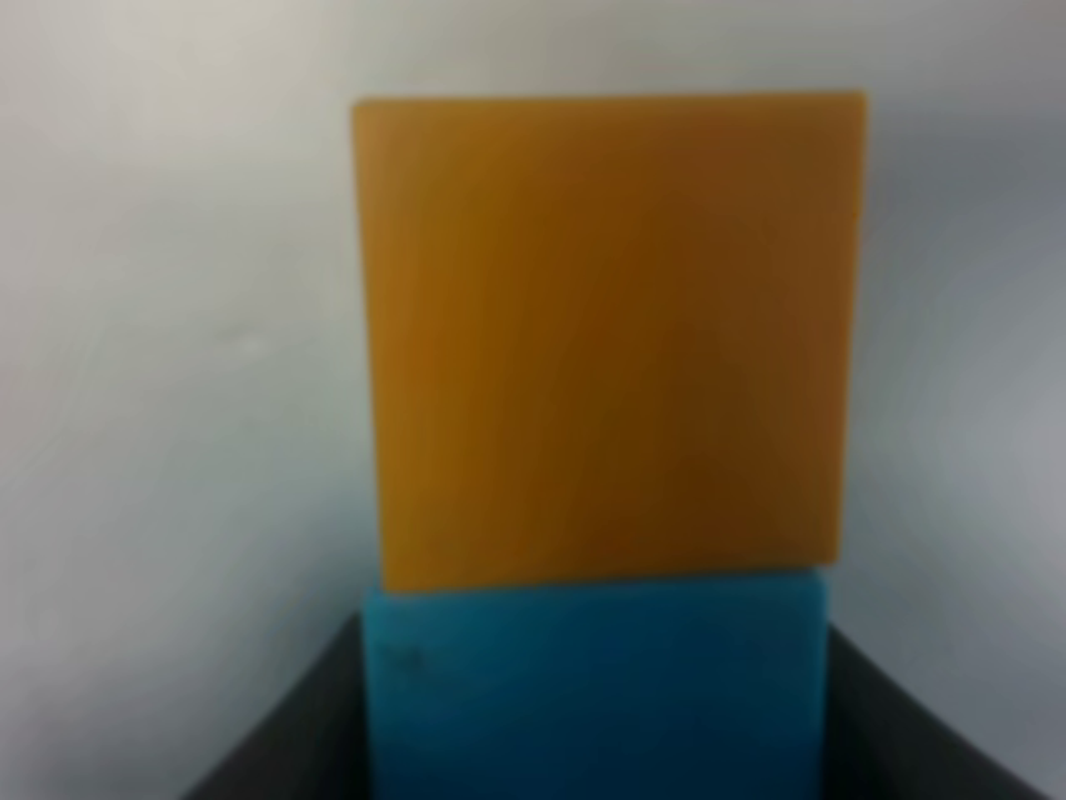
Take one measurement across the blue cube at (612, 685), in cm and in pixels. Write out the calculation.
True span ~ 4.2 cm
Edges: (365, 685), (825, 685)
Apparent span = 825 - 365 = 460 px
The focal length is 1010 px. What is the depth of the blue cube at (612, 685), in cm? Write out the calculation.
Depth = focal length * true span / apparent span = 1010 * 4.2 / 460 = 9.2 cm
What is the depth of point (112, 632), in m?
0.123
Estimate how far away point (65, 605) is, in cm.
12.2
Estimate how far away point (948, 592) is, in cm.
13.8
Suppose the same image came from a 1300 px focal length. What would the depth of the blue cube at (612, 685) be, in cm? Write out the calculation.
Depth = focal length * true span / apparent span = 1300 * 4.2 / 460 = 11.9 cm
